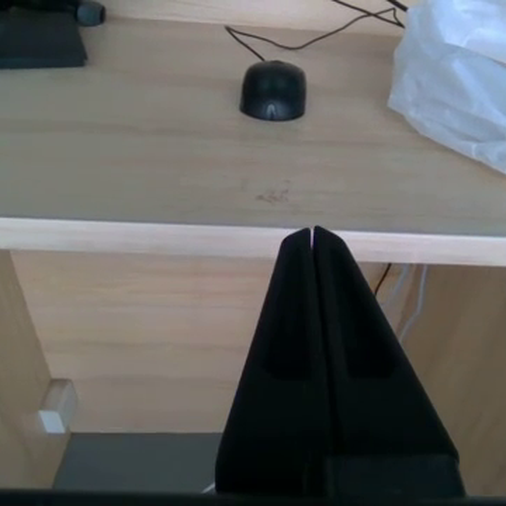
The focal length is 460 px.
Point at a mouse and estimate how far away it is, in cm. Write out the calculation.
Location: (274, 86)
Opposite edges: (242, 91), (305, 91)
Apparent size = 305 - 242 = 63 px
Actual size ≈ 4.8 cm
Distance from the camera = focal length · actual size / apparent size = 460 · 4.8 / 63 = 35.0 cm
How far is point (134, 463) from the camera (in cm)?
108.4
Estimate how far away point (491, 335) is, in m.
0.621
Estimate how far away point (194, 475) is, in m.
1.073
